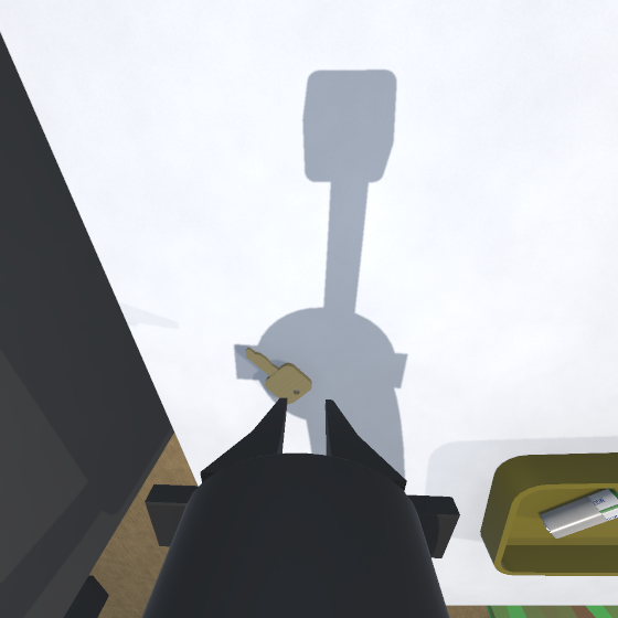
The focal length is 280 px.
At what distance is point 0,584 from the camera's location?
26.4 cm

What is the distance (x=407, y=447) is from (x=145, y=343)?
0.183 meters

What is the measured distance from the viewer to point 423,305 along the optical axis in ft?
0.492

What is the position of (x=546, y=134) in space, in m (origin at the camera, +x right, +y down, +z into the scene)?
(0.098, -0.072, 0.117)

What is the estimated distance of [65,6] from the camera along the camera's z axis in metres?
0.107

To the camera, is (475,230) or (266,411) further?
(266,411)

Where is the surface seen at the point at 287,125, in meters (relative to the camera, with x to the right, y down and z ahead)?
(-0.009, -0.078, 0.120)

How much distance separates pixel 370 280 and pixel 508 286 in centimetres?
7.0

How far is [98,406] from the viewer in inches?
15.26

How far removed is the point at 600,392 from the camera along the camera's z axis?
16.7cm

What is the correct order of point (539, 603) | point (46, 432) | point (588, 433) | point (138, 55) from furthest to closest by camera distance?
point (46, 432) > point (539, 603) > point (588, 433) > point (138, 55)

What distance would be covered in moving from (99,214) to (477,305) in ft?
0.646

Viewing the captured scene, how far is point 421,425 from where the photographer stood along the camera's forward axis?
0.603ft

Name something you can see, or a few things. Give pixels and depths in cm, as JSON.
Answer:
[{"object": "tray", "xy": [528, 526], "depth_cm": 21.6}, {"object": "battery", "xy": [582, 513], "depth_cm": 19.2}, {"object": "key", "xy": [281, 377], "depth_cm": 17.0}]

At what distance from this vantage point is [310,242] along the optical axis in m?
0.139

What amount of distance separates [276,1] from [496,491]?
0.973ft

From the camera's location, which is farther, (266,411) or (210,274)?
(266,411)

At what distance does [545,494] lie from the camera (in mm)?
201
